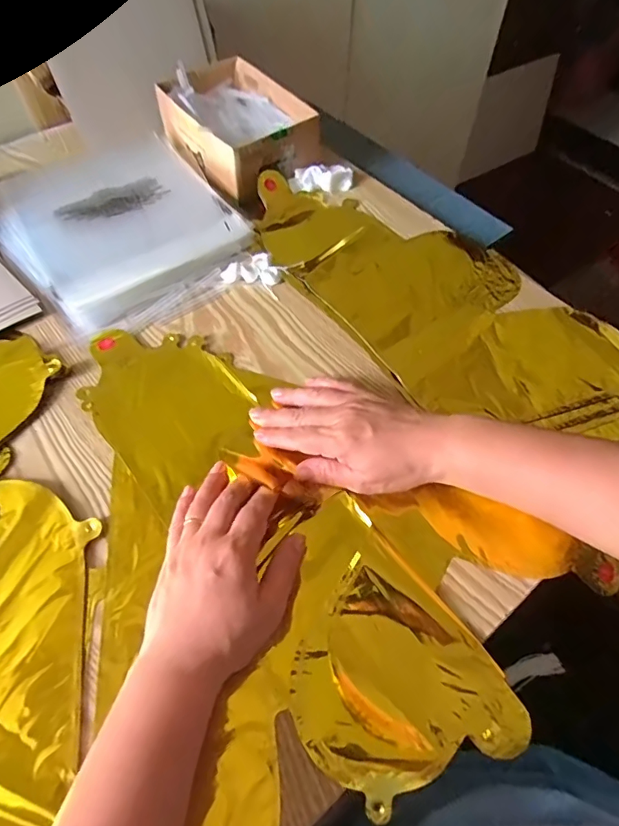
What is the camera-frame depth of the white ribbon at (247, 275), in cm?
52.2
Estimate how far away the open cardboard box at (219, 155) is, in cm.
61.7
